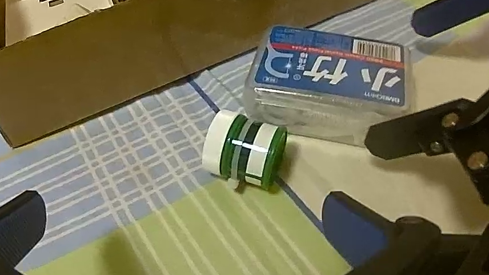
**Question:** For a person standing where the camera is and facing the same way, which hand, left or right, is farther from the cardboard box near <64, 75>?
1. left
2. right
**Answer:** 2

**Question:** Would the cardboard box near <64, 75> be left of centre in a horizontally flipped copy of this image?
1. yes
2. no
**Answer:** 2

